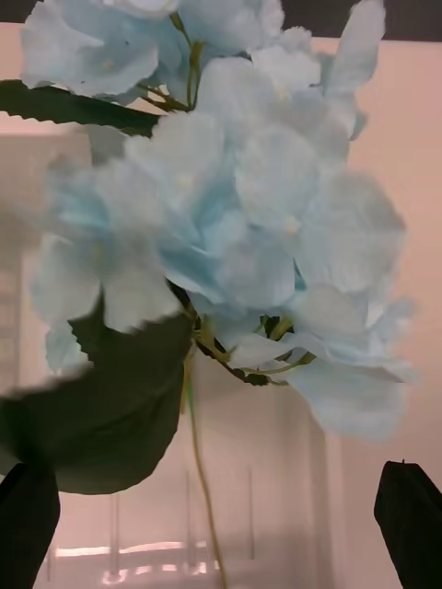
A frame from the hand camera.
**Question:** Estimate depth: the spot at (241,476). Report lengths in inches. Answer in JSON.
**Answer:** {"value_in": 11.7}

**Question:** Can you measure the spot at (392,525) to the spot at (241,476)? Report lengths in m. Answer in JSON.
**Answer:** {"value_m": 0.226}

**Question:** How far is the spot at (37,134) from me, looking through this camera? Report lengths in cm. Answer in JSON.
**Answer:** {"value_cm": 31.6}

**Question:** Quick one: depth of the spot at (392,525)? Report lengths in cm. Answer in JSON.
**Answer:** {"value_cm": 9.3}

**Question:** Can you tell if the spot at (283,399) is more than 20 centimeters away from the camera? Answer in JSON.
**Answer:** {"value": true}

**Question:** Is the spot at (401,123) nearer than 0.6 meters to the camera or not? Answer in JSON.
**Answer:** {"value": true}

